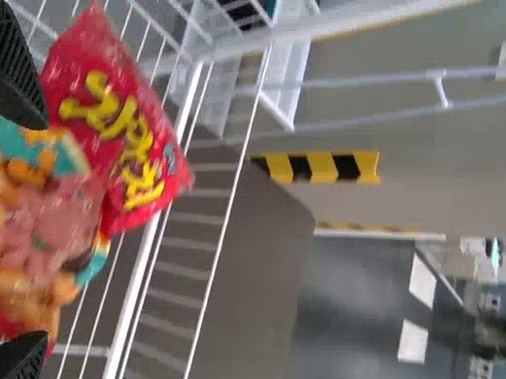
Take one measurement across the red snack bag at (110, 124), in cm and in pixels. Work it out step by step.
Actual size ≈ 15.6 cm
Opposite edges: (66, 31), (154, 214)
Size in the image = √((154 − 66)² + (214 − 31)²) = 203 px
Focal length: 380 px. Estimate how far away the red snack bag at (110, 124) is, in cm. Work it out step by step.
Distance from the camera = focal length × actual size / size in the image = 380 × 15.6 / 203 = 29.2 cm
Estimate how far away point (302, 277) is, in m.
1.097
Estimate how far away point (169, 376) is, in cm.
71.4
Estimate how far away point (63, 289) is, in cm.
29.1
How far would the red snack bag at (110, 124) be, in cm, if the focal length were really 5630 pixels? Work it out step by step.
Distance from the camera = focal length × actual size / size in the image = 5630 × 15.6 / 203 = 432.7 cm
